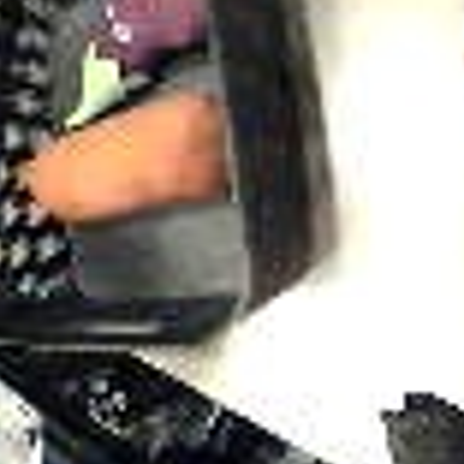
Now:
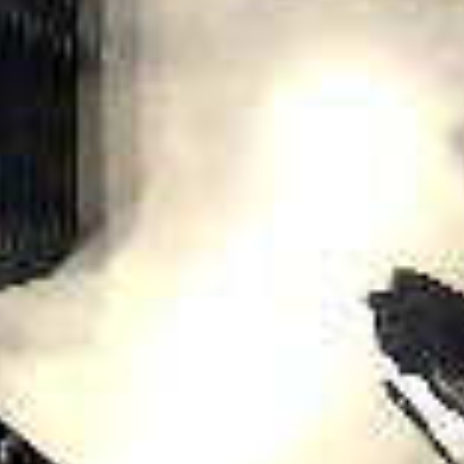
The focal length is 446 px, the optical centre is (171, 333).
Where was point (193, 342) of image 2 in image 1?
[421, 330]
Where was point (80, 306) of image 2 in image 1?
[319, 310]
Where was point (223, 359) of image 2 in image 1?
[445, 340]
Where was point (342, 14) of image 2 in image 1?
out of view
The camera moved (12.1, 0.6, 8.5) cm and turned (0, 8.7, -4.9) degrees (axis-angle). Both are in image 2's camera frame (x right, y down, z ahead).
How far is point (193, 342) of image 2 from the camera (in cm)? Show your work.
Match in image 1: (421, 330)
Lens distortion: too large to triangulate
Depth by eye ≈ 23.8 cm
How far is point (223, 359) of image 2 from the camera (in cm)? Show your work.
Match in image 1: (445, 340)
Lens distortion: too large to triangulate
Depth by eye ≈ 23.1 cm
